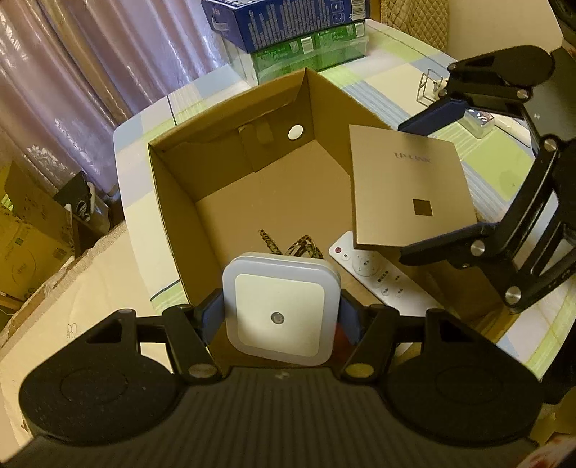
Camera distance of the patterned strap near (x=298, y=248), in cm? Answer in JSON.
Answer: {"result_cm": 31.6}
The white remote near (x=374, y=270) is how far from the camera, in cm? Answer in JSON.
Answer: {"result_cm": 28.2}
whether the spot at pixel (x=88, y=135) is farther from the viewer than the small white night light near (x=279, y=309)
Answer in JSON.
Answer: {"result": true}
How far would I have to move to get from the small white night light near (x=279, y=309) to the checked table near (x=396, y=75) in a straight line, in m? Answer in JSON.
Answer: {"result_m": 0.530}
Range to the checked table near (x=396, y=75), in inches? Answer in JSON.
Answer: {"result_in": 17.7}
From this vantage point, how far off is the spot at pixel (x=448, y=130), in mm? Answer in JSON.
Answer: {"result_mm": 366}
